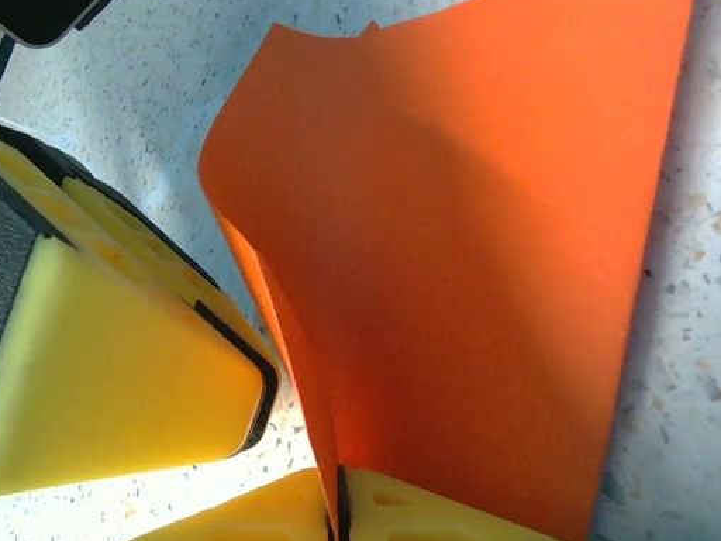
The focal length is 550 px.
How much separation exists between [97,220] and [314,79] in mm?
67

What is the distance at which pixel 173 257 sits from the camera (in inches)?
4.74

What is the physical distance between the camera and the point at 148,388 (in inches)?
2.90

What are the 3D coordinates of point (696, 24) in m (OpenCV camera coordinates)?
(0.051, -0.038, 0.088)

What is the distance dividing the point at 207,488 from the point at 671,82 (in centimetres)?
13.3

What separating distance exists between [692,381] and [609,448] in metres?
0.015

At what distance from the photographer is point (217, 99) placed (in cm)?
18.7

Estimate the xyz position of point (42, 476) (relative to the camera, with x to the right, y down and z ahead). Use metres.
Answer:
(-0.040, 0.026, 0.066)

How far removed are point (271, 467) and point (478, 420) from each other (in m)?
0.057

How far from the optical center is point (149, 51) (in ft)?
0.790

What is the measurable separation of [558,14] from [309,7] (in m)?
0.085

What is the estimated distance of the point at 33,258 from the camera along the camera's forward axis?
0.210 feet

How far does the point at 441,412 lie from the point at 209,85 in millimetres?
148

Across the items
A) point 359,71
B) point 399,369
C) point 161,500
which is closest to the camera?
point 399,369

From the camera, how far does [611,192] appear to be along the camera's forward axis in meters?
0.087

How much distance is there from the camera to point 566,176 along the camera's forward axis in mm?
93

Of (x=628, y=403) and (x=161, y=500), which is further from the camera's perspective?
(x=161, y=500)

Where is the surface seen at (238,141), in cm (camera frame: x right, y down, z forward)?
(-3.4, -3.6, 15.3)

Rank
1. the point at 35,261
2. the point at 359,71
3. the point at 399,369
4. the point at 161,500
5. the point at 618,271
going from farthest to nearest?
the point at 161,500
the point at 359,71
the point at 399,369
the point at 618,271
the point at 35,261

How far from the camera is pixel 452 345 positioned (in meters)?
0.099

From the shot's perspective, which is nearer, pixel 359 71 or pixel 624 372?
pixel 624 372

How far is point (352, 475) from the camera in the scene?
0.083 metres

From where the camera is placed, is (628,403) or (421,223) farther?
(421,223)
